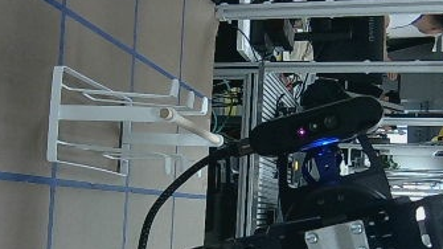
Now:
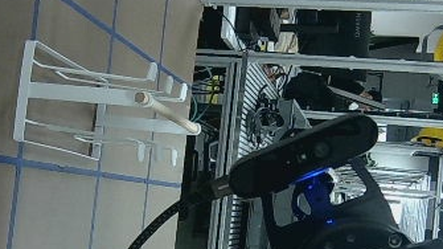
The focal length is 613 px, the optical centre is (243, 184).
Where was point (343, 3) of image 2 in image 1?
[355, 9]
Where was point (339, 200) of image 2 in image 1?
moved
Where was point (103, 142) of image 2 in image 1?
[130, 158]
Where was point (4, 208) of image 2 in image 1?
[42, 226]
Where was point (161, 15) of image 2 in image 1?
[179, 33]
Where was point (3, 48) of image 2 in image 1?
[33, 74]
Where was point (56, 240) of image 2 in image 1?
out of view
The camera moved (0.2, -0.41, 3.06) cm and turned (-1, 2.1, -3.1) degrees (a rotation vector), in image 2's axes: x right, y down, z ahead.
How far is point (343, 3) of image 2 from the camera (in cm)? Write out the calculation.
In image 1: (355, 9)
Lens distortion: small
Corrected for the turn = (355, 9) rotated by (1, -2.1, 3.1) degrees = (342, 4)
Shift in x = 342 - 343 = -1 px, too small to triangulate
Estimated depth: about 150.2 cm
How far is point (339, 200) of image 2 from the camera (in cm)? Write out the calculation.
In image 1: it moved, so can't triangulate
Estimated depth: about 35.0 cm
